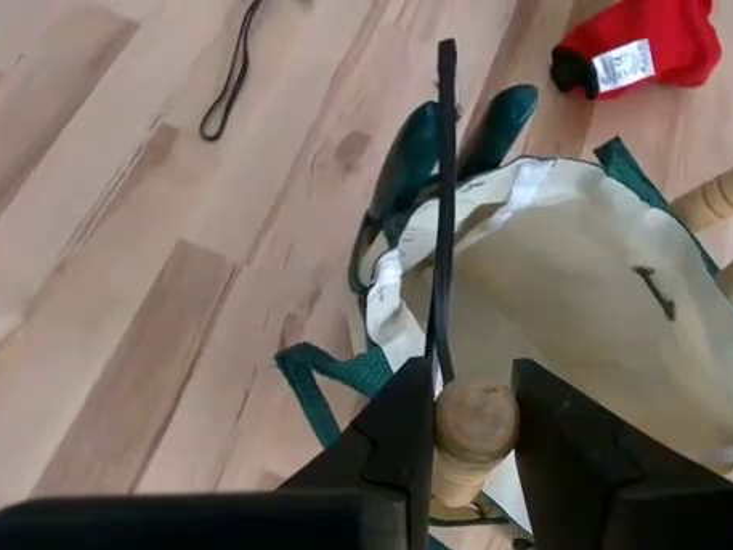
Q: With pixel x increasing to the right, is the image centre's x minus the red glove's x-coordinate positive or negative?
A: negative
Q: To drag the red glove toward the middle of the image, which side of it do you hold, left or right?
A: left
